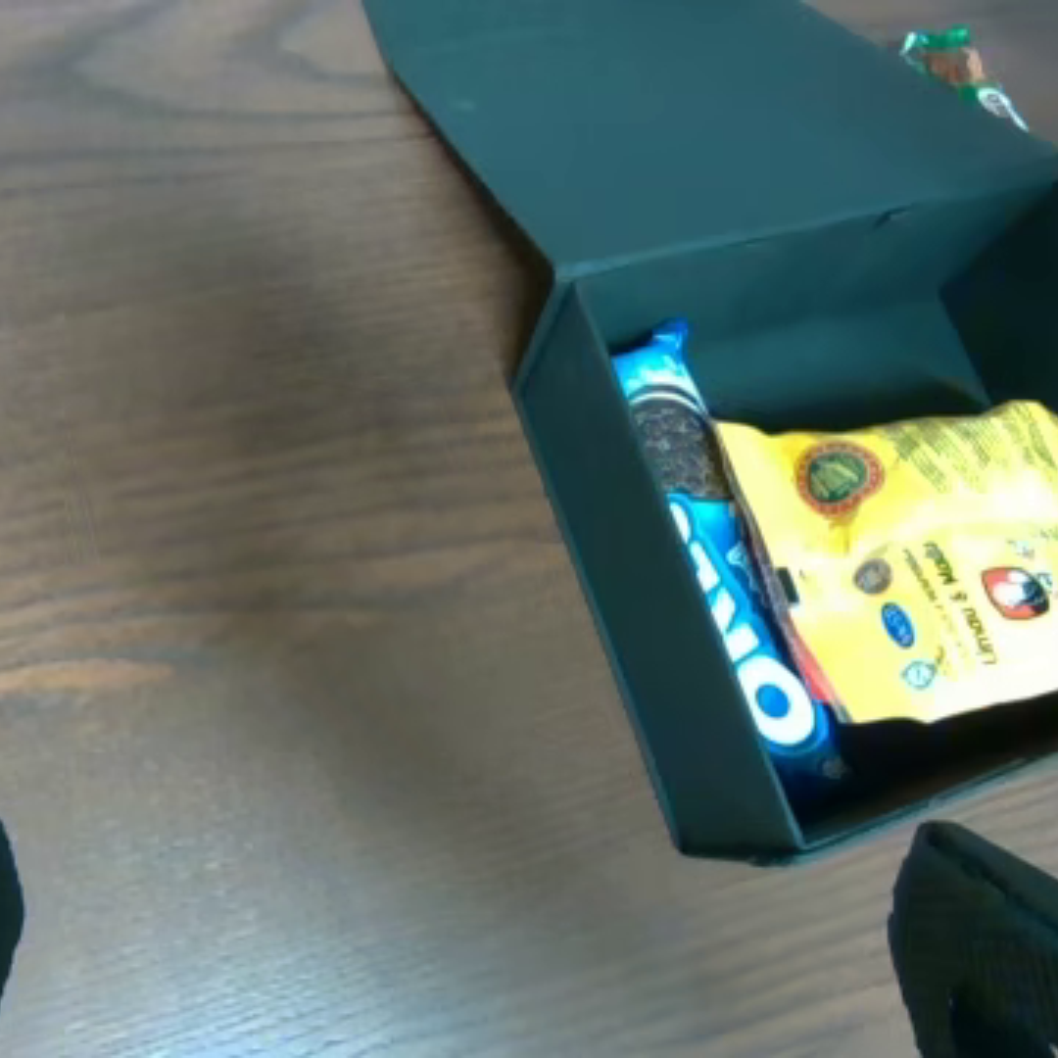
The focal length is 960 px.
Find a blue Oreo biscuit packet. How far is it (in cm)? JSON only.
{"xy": [653, 368], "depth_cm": 32.8}
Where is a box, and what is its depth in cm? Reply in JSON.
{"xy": [750, 180], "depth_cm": 33.2}
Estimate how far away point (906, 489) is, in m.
0.29
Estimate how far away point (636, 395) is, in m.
0.32
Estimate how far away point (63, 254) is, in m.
0.36
